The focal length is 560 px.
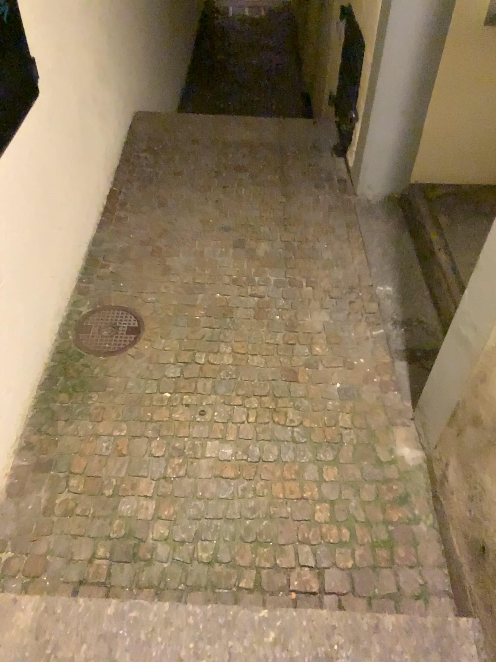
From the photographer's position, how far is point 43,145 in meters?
2.07

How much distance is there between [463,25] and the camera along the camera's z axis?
2.42m

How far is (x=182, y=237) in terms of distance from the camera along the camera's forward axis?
2.85 meters

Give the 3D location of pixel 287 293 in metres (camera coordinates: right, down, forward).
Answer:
(0.18, -0.17, 2.57)

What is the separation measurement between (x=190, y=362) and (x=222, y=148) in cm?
175

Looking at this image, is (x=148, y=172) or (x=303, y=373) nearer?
(x=303, y=373)

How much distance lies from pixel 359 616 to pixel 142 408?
104 cm

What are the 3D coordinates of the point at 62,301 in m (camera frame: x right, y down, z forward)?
(-0.78, -0.13, 2.38)

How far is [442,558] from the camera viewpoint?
170cm

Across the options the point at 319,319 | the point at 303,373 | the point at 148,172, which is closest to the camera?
the point at 303,373

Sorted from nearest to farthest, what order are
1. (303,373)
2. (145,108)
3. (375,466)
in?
(375,466) < (303,373) < (145,108)

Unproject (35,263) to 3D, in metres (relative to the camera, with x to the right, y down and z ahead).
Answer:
(-0.77, -0.25, 2.06)

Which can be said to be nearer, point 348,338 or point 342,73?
point 348,338

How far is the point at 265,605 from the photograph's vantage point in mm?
1504

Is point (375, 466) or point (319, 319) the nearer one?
point (375, 466)

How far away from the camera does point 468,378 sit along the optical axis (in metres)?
1.61

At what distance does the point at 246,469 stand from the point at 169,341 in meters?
0.68

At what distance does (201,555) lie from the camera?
1.74 m

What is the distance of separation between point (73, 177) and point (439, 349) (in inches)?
66.0

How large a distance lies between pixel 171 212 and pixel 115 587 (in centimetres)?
191

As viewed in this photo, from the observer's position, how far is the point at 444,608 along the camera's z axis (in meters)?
1.53

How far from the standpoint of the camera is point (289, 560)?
1.72 meters

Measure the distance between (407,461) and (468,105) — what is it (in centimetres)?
176
